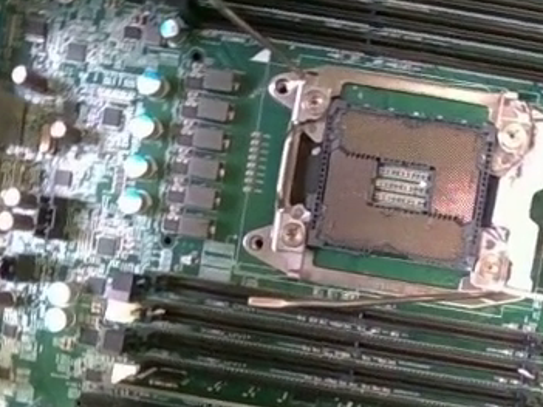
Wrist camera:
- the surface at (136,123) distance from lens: 8.6 inches.
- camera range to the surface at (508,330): 7.9 inches.
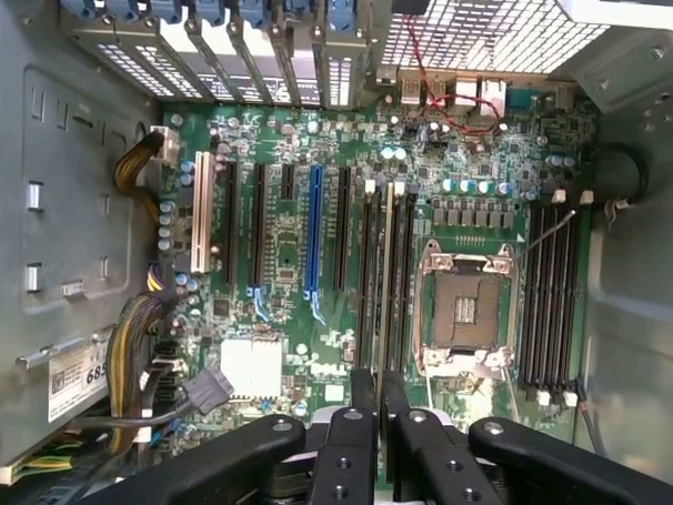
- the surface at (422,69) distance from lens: 11.0 inches.
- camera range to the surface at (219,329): 12.7 inches.
